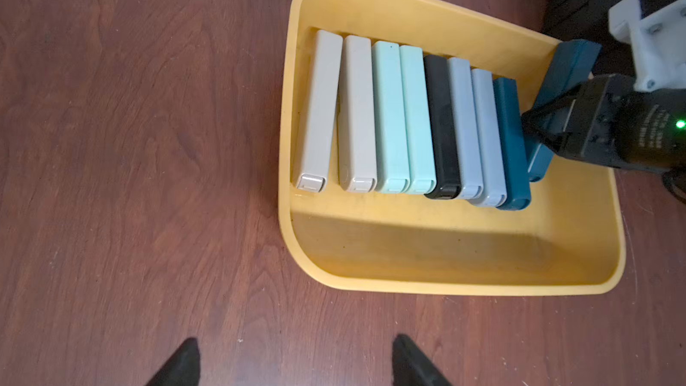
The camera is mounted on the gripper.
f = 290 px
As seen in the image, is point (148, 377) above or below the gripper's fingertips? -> Below.
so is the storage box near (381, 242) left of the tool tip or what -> Nope.
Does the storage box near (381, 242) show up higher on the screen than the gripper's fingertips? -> Yep.
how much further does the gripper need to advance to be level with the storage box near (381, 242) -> Roughly 16.4 cm.
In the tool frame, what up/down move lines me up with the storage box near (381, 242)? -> Down 9.5 cm.
